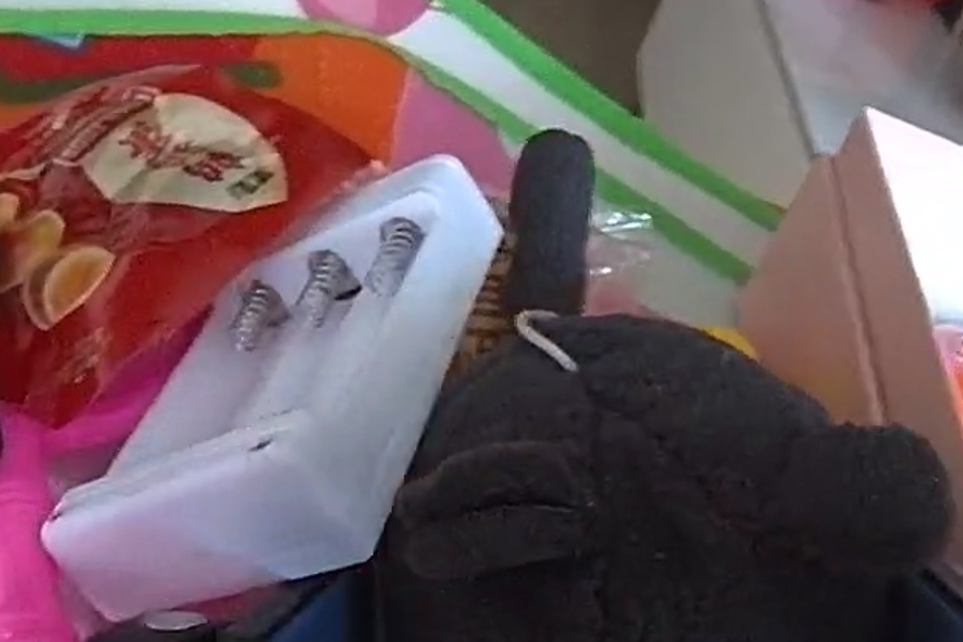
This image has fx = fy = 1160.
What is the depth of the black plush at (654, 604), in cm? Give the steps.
Actual size ≈ 5.6 cm
Edges: (379, 569), (897, 635)
Apparent size = √((897 − 379)² + (635 − 569)²) = 522 px
Depth = focal length × actual size ÷ apparent size = 1160 × 5.6 ÷ 522 = 12.4 cm
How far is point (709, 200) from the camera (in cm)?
35.5
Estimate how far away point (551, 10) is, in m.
1.810
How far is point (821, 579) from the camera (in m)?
0.117
